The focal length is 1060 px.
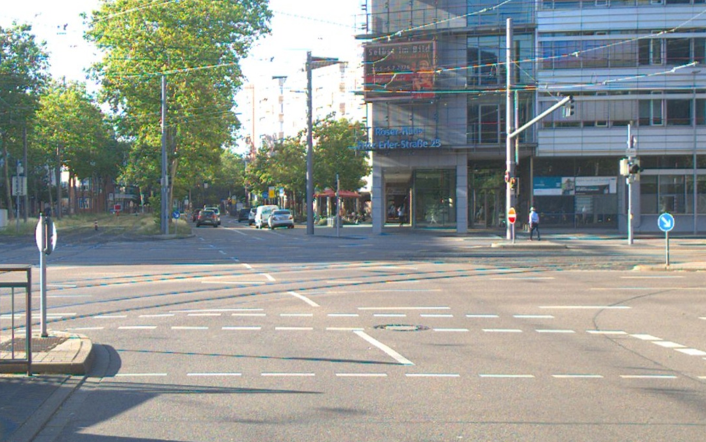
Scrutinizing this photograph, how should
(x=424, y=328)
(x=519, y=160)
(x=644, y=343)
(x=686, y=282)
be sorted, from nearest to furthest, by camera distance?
1. (x=644, y=343)
2. (x=424, y=328)
3. (x=686, y=282)
4. (x=519, y=160)

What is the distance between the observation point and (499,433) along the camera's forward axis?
755 centimetres

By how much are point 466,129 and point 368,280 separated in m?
41.1

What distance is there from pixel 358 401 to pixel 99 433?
225 cm

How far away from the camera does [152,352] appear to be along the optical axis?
11535mm

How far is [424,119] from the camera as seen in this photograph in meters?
64.2

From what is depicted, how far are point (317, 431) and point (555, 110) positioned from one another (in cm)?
5569

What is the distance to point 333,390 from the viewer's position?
360 inches

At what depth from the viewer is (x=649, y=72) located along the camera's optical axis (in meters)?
60.9

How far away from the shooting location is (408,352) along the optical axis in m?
11.9

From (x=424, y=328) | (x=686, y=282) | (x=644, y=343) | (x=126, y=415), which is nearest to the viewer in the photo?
(x=126, y=415)

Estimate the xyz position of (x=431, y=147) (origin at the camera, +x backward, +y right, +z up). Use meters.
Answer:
(-63.13, 4.60, 4.17)

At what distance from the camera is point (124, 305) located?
58.3ft

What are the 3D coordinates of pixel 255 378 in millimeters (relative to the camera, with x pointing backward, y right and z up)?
(-9753, -901, -1380)

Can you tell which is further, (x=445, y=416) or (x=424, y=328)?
(x=424, y=328)

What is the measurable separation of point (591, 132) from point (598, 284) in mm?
40591

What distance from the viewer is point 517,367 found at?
424 inches

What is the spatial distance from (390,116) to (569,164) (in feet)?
35.7

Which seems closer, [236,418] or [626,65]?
[236,418]

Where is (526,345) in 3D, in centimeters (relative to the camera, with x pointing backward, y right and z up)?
(-1263, 203, -139)

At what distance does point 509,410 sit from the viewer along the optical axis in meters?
8.39

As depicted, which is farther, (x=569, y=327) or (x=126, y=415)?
(x=569, y=327)

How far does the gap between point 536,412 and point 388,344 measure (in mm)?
4112
